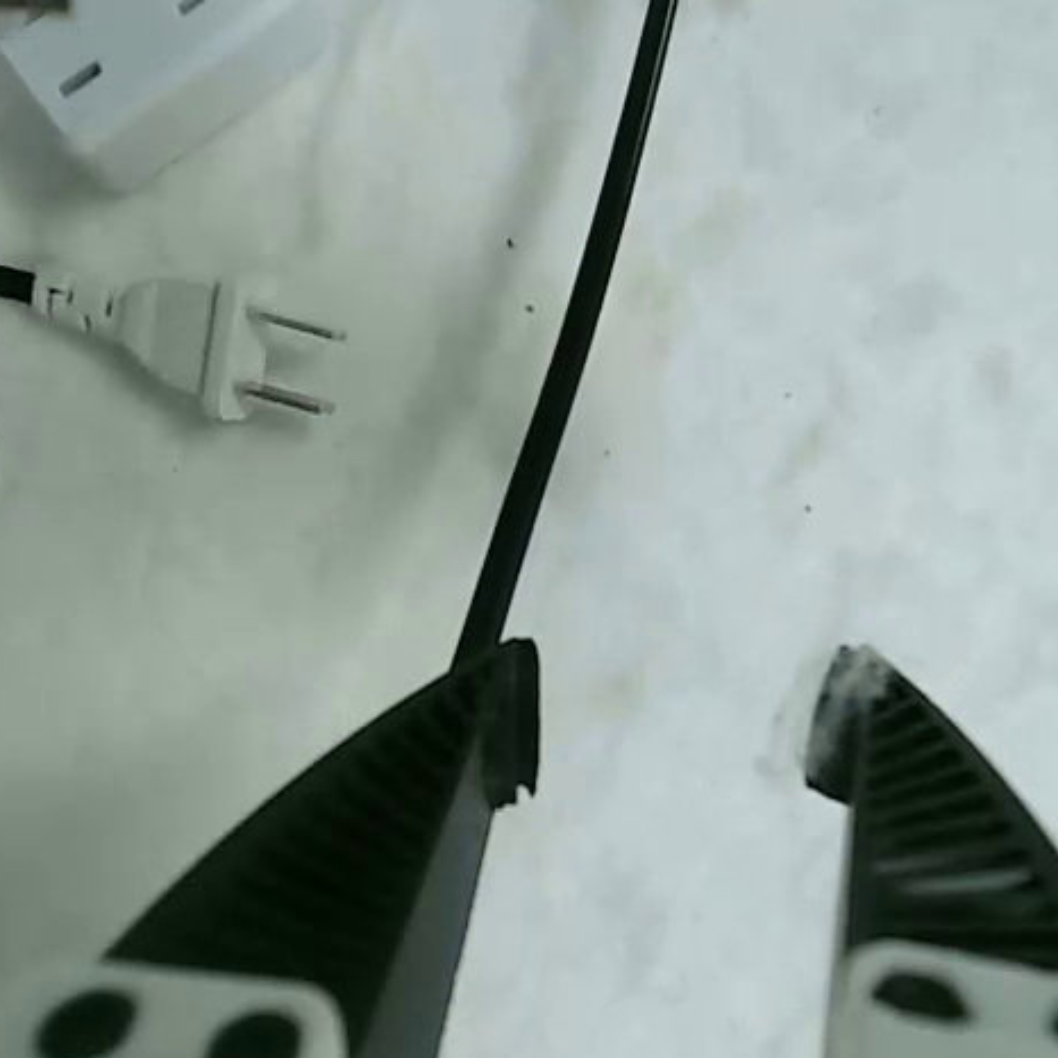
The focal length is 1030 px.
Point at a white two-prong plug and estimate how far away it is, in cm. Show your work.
Location: (200, 334)
Opposite edges: (183, 391), (190, 283)
Span in the image = √((190 - 183)² + (391 - 283)²) = 108 px
Physical span ≈ 1.9 cm
Distance = focal length · physical span / span in the image = 1030 · 1.9 / 108 = 18.1 cm
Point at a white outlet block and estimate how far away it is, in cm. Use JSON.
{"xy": [135, 80], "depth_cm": 16.0}
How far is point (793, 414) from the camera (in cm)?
18.5
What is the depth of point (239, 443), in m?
0.18
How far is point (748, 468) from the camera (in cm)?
18.5
